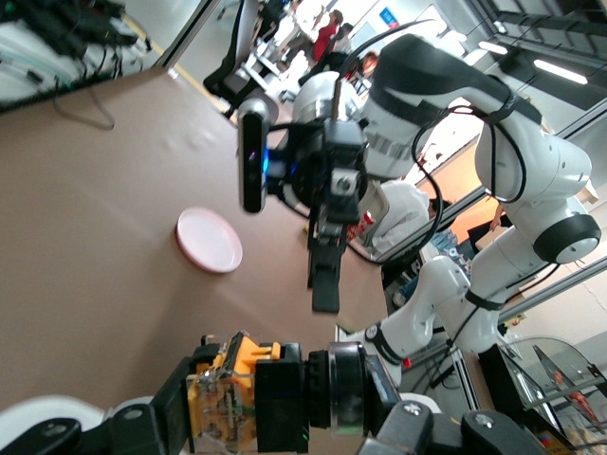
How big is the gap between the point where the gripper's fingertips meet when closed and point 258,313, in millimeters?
777

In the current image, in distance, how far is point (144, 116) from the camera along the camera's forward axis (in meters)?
1.084

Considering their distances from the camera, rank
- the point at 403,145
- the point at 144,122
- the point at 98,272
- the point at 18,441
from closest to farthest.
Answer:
the point at 18,441
the point at 403,145
the point at 98,272
the point at 144,122

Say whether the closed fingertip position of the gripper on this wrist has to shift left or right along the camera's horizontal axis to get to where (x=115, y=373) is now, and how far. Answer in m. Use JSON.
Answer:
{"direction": "left", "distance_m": 0.293}

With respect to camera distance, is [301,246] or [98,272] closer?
[98,272]

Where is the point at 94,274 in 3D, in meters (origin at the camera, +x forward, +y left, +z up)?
(0.657, 0.382, -0.077)

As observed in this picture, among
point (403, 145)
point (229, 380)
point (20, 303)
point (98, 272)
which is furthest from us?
point (98, 272)

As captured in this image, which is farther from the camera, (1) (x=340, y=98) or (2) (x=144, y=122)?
(2) (x=144, y=122)

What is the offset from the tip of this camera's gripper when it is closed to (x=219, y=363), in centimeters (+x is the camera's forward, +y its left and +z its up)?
(-2.6, 2.3, 1.2)

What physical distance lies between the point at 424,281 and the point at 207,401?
3.006 feet

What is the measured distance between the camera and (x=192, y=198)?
3.316 ft

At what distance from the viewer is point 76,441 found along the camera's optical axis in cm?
10.3

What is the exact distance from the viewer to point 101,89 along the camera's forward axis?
1004 mm

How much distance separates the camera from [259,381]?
0.132 metres

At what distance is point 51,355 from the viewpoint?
530 mm

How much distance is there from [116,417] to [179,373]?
3.2 cm

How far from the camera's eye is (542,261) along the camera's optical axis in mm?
721

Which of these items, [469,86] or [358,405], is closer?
[358,405]

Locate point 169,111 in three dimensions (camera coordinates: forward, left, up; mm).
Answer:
(1203, 451, 396)

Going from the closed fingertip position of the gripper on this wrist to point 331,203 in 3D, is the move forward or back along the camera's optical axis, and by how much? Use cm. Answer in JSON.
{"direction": "forward", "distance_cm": 15.3}

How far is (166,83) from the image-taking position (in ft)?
4.295

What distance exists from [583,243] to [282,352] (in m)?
0.671

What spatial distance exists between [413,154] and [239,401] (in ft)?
1.326

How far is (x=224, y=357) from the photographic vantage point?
142mm

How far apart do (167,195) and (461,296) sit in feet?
2.547

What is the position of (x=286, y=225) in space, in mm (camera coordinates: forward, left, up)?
(1326, 71, 23)

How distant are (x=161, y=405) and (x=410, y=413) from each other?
7.8cm
